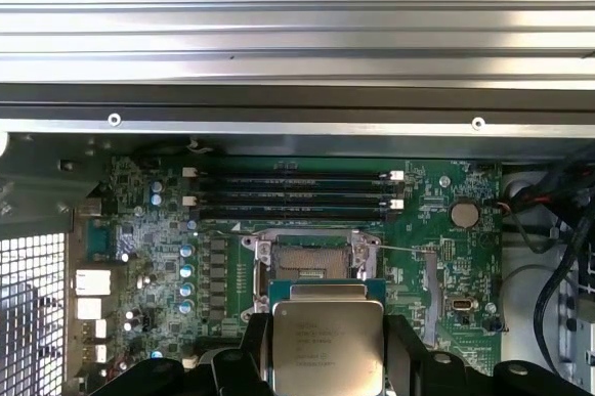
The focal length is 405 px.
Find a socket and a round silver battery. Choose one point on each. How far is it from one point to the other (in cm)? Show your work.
Socket: pixel (315, 256), depth ~ 29.8 cm
Round silver battery: pixel (464, 213), depth ~ 30.0 cm
Gap across the image ~ 11.6 cm
Depth gap = 30.0 - 29.8 = 0.2 cm
Straight-line distance = sqrt(gap across the image**2 + depth gap**2) = sqrt(11.6**2 + 0.2**2) = 11.6 cm
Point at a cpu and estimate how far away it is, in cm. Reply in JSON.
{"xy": [326, 352], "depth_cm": 13.8}
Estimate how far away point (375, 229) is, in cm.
30.5
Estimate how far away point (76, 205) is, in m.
0.251
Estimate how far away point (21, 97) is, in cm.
15.3
